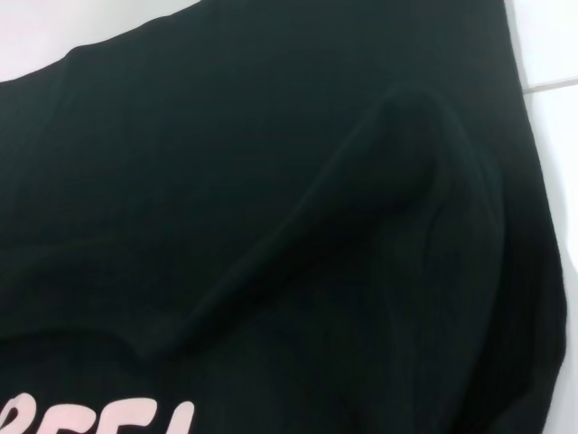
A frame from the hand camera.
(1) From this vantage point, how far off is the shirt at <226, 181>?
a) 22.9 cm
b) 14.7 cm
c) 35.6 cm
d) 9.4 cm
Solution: c) 35.6 cm
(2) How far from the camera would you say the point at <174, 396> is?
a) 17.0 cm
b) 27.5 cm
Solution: b) 27.5 cm
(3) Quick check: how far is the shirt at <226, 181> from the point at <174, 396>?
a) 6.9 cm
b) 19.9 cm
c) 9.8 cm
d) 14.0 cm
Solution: d) 14.0 cm
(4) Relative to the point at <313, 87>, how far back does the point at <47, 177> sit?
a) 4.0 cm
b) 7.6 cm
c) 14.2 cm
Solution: b) 7.6 cm
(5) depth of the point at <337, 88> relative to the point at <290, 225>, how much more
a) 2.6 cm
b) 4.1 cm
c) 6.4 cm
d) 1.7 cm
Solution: c) 6.4 cm
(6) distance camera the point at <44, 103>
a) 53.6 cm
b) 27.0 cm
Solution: a) 53.6 cm
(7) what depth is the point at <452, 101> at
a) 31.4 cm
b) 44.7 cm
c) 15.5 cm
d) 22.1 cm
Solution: a) 31.4 cm
